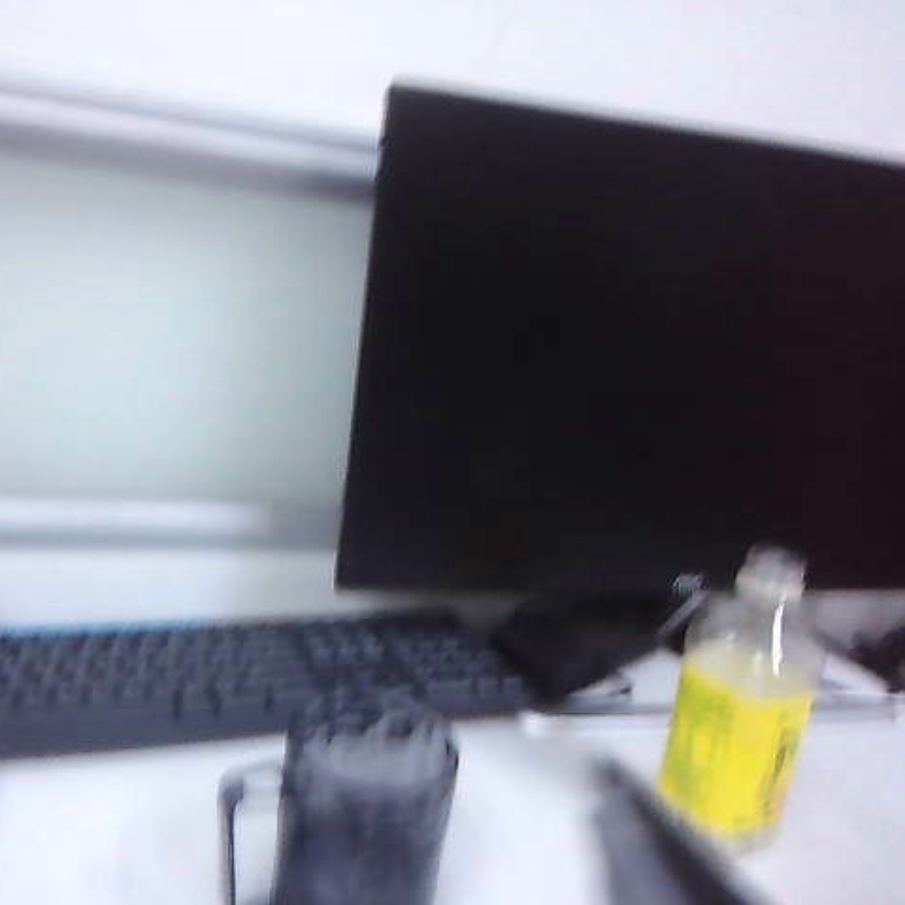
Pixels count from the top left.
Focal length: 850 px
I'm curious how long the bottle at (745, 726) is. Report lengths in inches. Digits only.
6.4

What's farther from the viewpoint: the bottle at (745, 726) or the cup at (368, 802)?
bottle

